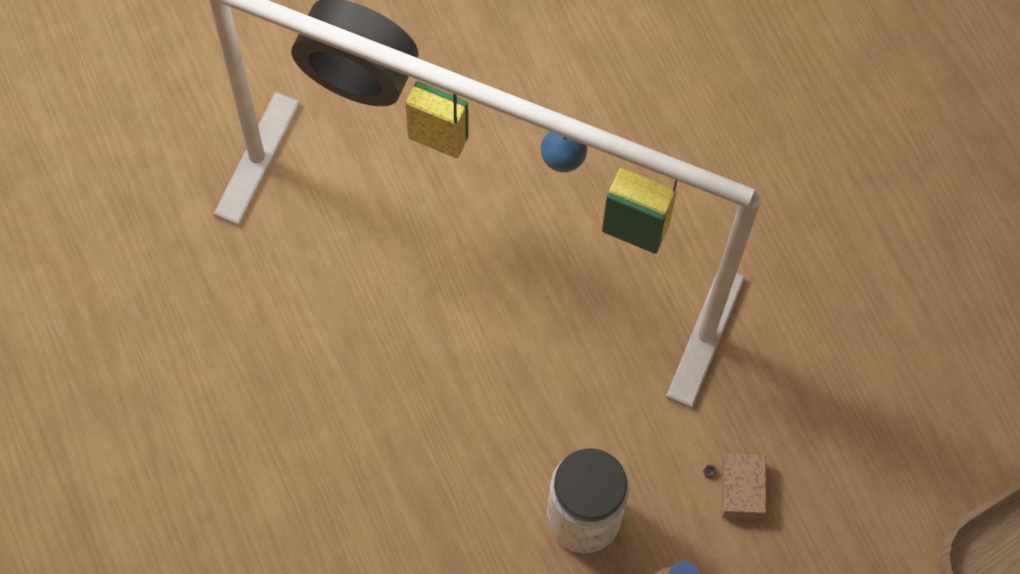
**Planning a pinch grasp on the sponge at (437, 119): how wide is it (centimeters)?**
7 centimetres

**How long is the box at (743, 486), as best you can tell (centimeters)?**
7 centimetres

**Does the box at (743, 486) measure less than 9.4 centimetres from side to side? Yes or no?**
yes

